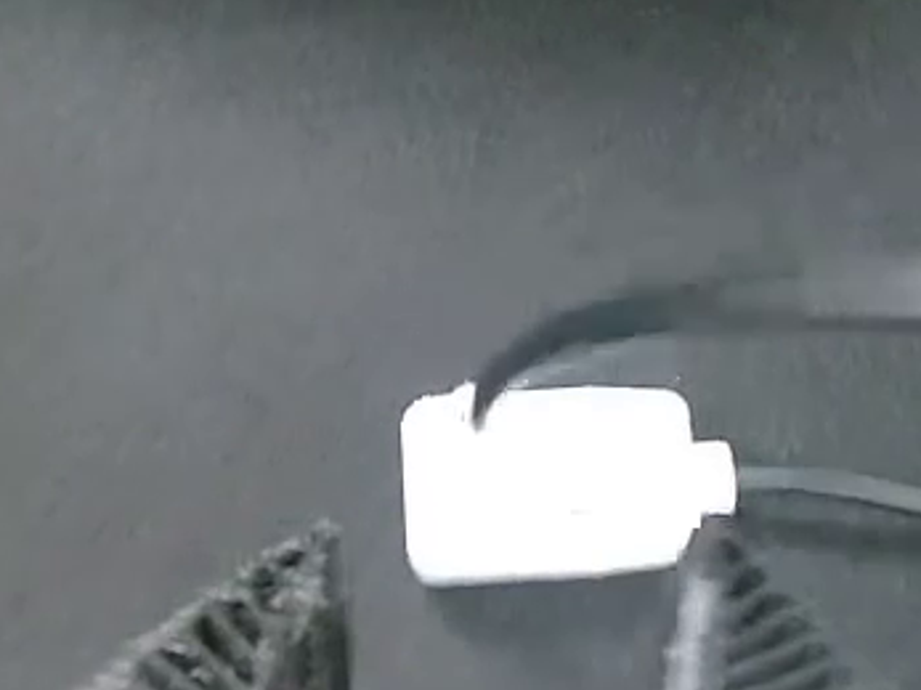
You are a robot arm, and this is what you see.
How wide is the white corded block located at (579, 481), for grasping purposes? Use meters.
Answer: Maybe 0.03 m.
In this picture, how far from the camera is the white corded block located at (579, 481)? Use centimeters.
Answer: Depth: 20 cm.
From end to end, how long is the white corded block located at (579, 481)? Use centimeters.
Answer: My estimate is 6 cm.
